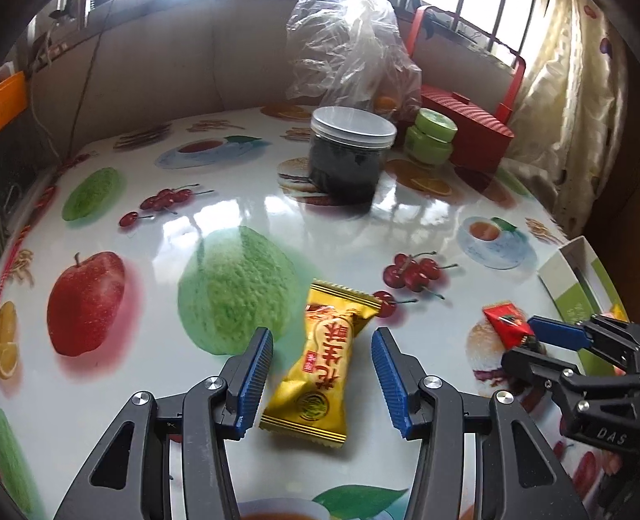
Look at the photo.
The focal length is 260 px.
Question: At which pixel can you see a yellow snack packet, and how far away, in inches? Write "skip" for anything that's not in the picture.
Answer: column 322, row 364, 4.1 in

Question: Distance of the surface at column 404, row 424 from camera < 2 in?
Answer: no

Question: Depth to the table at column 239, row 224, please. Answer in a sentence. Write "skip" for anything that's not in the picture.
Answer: I'd say 6.9 in.

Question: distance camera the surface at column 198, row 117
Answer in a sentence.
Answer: It's 12.0 in away.

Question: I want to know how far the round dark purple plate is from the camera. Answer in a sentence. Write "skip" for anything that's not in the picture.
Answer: skip

